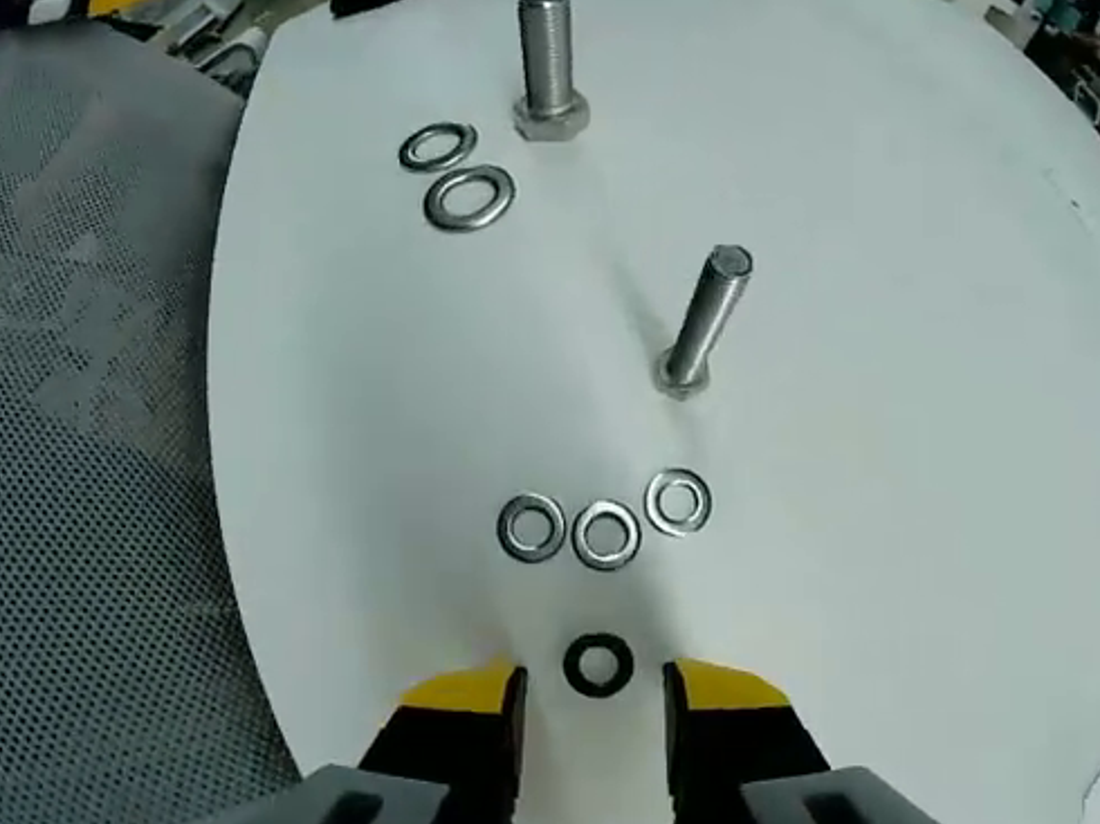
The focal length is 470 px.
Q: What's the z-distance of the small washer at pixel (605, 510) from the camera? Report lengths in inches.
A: The camera is 5.4 in from the small washer at pixel (605, 510).
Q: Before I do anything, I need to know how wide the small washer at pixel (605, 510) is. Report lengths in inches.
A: Just about 0.7 in.
